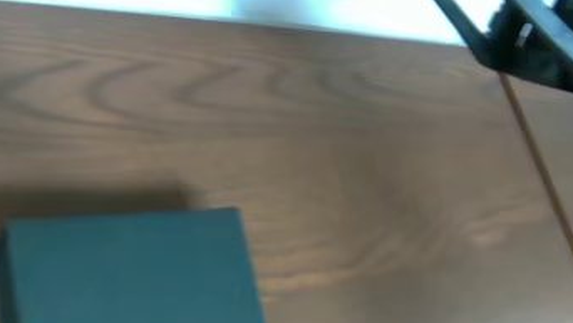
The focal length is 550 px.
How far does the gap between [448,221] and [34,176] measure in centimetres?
57.7

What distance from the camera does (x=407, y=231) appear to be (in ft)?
2.475

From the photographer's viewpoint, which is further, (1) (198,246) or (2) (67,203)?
(2) (67,203)

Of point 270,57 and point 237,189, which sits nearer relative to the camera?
point 237,189

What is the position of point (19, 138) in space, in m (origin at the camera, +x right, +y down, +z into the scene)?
(-0.248, -0.022, 0.487)

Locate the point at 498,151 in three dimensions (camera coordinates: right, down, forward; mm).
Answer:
(360, -14, 977)

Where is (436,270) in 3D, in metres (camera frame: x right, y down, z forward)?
(0.203, 0.150, 0.755)

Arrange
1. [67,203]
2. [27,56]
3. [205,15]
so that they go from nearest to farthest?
1. [67,203]
2. [27,56]
3. [205,15]

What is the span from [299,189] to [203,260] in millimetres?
234

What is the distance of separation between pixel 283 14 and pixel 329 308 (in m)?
0.410

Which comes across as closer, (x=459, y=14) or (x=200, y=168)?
(x=459, y=14)

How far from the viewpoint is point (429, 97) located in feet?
3.007

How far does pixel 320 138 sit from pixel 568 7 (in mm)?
419

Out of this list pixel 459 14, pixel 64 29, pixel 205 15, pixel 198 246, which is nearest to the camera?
pixel 459 14

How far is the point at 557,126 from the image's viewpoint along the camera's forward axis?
1139mm

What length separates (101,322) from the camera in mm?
381

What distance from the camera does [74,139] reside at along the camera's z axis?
0.520m

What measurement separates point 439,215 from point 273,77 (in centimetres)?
31.5

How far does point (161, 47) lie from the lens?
63.3cm

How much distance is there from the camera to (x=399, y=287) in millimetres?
701

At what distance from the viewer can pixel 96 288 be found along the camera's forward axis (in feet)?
1.277

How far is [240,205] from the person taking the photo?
0.605m

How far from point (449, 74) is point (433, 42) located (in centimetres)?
6.2
